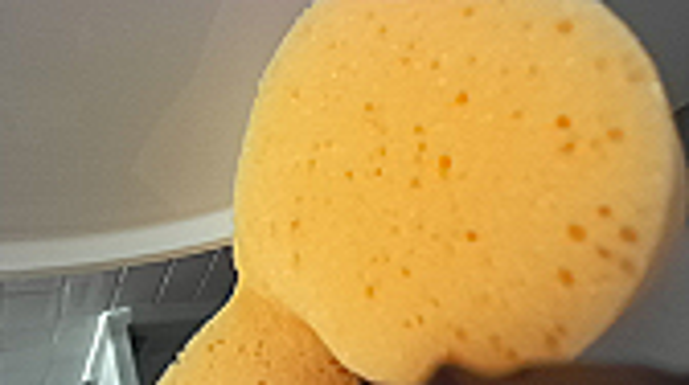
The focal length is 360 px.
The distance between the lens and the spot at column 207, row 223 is 207 millimetres.
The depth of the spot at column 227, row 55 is 167 millimetres.
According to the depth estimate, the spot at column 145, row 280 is 676 millimetres from the camera.
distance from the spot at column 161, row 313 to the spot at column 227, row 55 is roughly 722 millimetres
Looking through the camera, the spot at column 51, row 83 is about 150 millimetres away.
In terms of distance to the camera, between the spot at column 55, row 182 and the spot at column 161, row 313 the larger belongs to the spot at column 161, row 313.
